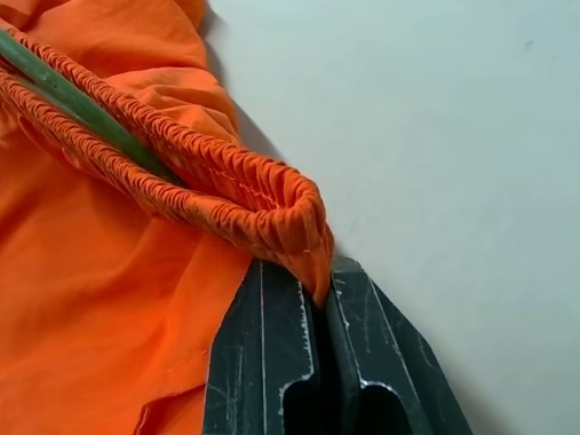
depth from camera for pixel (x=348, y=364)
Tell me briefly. From the lens, pixel (x=348, y=364) is about 0.060 meters away.
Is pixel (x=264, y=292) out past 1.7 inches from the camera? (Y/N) Y.
